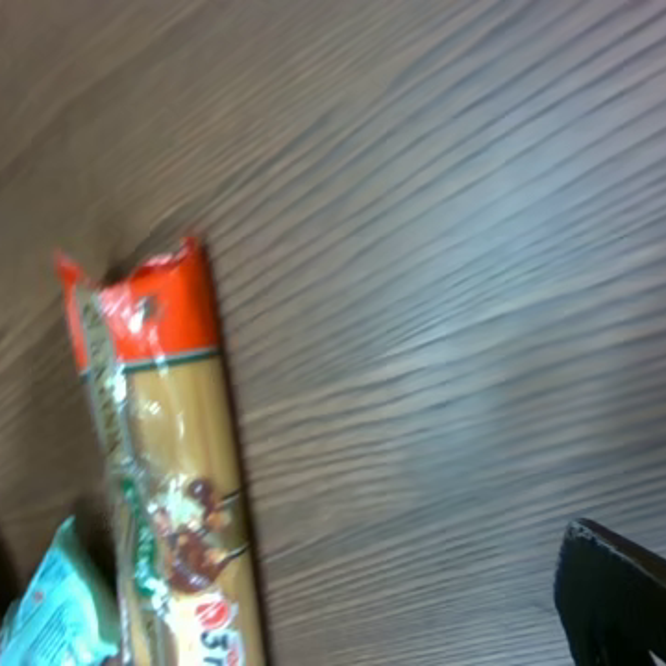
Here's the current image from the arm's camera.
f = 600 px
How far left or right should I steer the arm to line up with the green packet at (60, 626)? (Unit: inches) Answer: 5.0 in to the left
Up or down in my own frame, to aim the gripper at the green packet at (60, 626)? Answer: down
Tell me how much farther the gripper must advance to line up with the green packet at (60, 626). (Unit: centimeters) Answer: 18.7 cm
